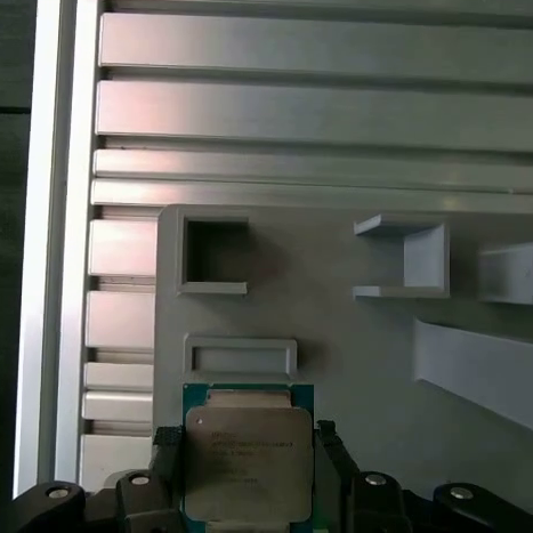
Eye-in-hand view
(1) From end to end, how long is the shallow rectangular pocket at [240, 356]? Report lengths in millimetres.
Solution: 58 millimetres.
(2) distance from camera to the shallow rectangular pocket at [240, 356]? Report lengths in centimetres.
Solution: 23 centimetres.
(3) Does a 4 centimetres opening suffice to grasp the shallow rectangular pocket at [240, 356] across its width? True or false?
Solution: True.
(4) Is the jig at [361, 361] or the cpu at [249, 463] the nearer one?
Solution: The cpu.
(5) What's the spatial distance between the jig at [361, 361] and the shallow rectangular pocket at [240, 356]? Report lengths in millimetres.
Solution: 67 millimetres.
